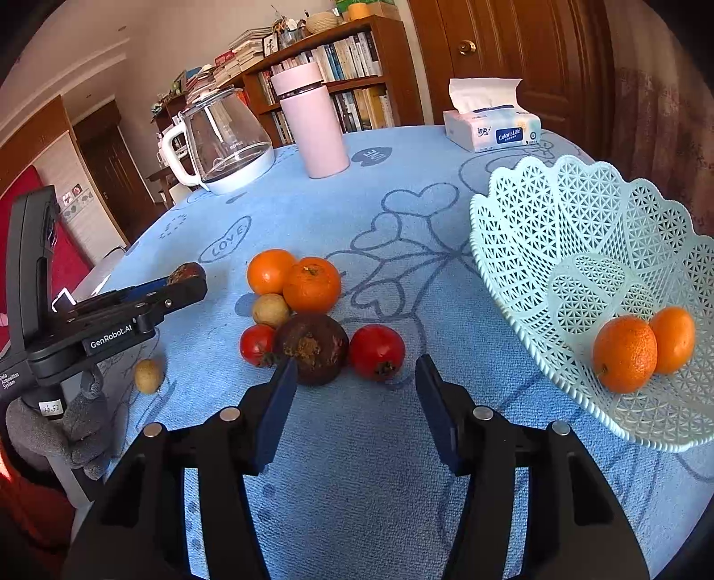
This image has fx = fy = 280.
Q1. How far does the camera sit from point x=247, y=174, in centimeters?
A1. Its depth is about 42.4 cm.

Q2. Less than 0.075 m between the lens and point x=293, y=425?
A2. No.

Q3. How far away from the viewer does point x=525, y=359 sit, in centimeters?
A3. 12.4 cm or so.

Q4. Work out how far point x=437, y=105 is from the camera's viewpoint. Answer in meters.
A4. I'd say 0.954 m.

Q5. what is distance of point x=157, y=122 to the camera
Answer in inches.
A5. Around 74.9 in.

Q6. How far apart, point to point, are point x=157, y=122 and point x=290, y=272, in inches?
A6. It comes to 126.0 in.

